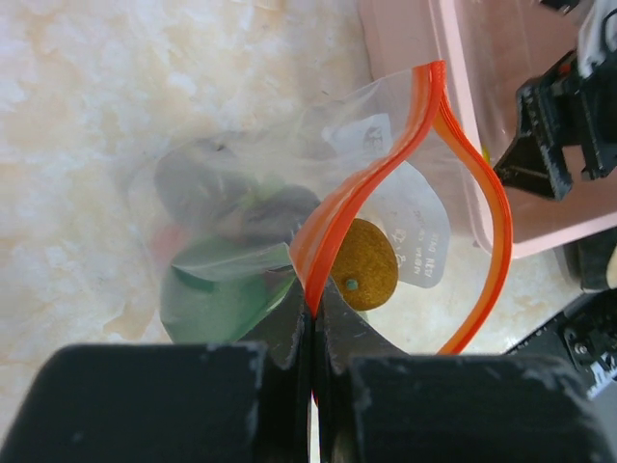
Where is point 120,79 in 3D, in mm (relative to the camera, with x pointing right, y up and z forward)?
(-162, 129, 315)

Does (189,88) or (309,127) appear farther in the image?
(309,127)

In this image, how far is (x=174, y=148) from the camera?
0.329 metres

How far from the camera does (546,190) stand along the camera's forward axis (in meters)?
0.313

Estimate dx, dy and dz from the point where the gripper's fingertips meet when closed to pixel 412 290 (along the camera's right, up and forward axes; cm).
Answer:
(10.7, -4.5, 26.2)

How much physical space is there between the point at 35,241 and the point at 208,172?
14.7 centimetres

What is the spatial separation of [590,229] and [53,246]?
0.428 m

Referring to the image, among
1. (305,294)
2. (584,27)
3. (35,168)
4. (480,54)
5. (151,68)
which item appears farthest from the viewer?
(480,54)

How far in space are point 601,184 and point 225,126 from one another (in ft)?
1.206

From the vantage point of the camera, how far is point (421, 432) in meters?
0.030

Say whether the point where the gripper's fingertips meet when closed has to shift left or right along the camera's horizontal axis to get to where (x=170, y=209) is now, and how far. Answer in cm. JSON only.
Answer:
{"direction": "left", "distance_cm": 12.6}

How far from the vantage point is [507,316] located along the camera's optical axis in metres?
0.455

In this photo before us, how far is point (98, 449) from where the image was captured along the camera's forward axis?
0.096 ft

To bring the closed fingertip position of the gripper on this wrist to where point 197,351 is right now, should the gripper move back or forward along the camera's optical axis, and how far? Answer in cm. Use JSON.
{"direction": "back", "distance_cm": 11.5}

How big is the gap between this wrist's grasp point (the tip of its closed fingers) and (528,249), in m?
0.200

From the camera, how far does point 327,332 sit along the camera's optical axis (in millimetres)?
88

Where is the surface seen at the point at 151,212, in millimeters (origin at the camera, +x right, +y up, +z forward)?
(-139, 17, 324)

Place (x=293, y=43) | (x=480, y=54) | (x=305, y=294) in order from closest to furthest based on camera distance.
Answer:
(x=305, y=294)
(x=293, y=43)
(x=480, y=54)

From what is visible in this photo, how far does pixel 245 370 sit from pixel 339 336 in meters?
0.055

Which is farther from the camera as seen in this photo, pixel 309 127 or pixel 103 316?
pixel 309 127

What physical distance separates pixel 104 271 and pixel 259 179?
154mm

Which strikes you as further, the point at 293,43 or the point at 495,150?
the point at 495,150

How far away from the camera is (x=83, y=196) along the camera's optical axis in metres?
0.306

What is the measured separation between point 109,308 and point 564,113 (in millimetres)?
391

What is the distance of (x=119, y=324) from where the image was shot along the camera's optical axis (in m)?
0.316

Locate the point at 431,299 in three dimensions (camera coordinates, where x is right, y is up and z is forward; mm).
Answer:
(131, -75, 419)

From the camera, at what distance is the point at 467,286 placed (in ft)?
1.427
